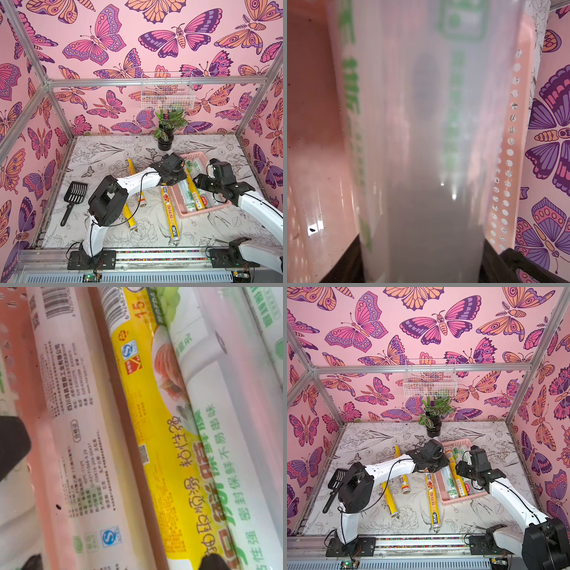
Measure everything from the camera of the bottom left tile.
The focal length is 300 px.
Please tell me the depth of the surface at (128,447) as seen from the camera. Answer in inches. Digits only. 8.1
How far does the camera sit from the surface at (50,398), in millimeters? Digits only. 202
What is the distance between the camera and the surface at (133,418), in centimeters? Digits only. 19.0
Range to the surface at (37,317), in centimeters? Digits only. 21.0
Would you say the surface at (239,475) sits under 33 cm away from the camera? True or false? True.
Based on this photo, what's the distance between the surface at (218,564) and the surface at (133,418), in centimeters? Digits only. 10.8
